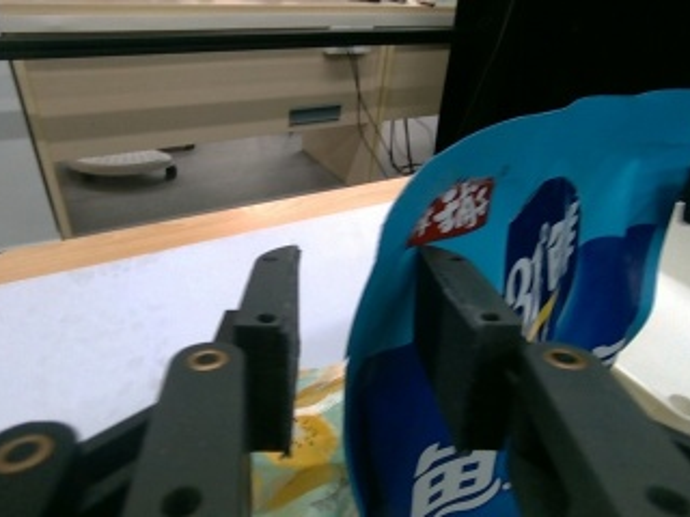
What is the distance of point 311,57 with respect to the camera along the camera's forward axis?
5.114ft

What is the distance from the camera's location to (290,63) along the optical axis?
60.35 inches

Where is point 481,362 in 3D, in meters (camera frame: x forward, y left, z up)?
(0.076, -0.021, -0.017)

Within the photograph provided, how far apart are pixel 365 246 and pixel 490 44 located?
4.030ft

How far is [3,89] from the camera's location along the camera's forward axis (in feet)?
3.708

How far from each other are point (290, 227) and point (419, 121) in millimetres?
1667

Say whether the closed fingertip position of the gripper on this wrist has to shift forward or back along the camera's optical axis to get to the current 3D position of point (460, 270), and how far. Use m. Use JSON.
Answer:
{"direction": "back", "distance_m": 0.020}

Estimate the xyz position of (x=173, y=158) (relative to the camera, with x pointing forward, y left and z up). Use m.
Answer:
(2.136, 0.804, 0.470)

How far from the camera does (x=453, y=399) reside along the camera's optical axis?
8.3cm

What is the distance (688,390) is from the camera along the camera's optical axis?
1.312 ft

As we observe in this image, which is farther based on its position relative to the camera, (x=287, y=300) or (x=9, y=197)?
(x=9, y=197)

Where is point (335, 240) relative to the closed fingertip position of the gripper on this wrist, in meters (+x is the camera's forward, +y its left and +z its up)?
(0.431, 0.013, 0.029)

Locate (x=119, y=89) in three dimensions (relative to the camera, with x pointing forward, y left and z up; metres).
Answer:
(1.307, 0.654, 0.491)

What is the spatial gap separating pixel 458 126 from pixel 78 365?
4.999 feet

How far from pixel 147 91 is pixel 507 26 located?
1.107 metres

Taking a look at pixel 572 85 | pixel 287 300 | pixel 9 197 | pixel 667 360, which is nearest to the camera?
pixel 287 300

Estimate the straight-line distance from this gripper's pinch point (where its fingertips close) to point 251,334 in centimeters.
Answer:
4.3

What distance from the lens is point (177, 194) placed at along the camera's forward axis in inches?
72.91

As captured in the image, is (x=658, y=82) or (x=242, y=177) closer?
(x=658, y=82)

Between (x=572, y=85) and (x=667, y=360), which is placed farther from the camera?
(x=572, y=85)

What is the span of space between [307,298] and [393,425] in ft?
1.096

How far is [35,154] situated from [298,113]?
83.9 cm

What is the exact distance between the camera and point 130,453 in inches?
2.55

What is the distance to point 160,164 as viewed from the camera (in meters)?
1.900

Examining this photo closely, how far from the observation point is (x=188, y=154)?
2207mm

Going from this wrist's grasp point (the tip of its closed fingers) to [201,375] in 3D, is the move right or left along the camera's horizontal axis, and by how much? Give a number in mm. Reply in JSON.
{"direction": "left", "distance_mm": 21}

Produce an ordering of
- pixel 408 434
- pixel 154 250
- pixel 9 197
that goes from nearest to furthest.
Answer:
pixel 408 434 < pixel 154 250 < pixel 9 197
